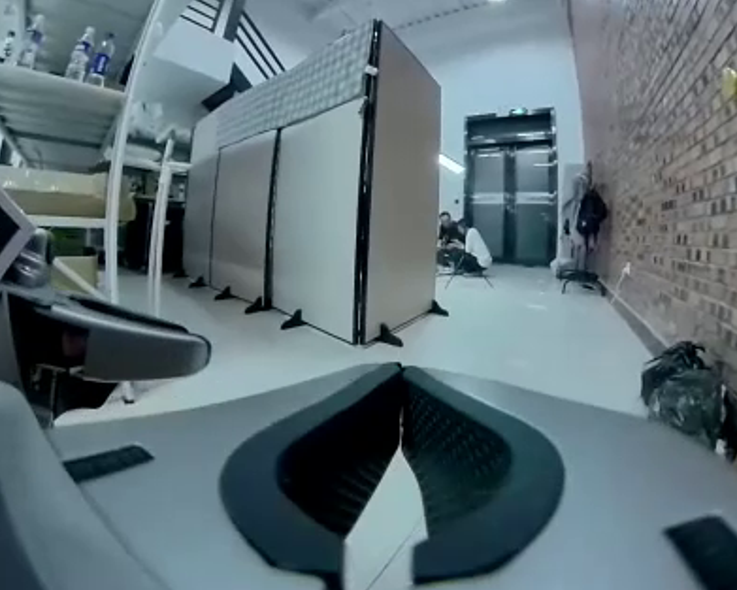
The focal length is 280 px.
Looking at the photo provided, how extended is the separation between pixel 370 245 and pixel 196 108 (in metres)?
4.106

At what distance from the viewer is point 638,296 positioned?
1.385 m

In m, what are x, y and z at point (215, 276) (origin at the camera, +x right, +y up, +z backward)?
(-1.360, 0.122, -2.435)

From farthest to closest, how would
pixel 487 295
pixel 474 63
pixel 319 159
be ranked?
pixel 474 63, pixel 487 295, pixel 319 159

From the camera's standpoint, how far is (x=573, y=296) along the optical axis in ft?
8.030

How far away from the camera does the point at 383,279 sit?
151.5 centimetres

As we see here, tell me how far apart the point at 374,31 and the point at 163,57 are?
9.010ft

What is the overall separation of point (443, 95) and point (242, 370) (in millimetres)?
6136

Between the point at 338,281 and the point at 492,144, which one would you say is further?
the point at 492,144

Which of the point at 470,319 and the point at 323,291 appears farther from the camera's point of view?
the point at 470,319

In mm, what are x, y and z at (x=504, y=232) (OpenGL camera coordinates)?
(2612, 1123, -4968)

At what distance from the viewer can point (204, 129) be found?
96.86 inches

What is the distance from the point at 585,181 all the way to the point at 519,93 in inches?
122.38

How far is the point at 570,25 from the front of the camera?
2924mm

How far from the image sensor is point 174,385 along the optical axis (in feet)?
3.276

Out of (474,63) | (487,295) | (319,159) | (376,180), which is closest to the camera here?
(376,180)

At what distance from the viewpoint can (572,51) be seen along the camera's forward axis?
3.151 meters

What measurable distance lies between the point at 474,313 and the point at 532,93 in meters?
4.805

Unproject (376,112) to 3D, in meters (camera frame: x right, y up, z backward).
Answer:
(0.020, 0.898, -1.210)

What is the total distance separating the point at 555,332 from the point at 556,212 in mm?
3916

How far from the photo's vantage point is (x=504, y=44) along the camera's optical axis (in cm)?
380.6

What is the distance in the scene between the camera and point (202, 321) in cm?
169.0

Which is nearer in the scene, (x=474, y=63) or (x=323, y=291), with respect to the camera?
(x=323, y=291)
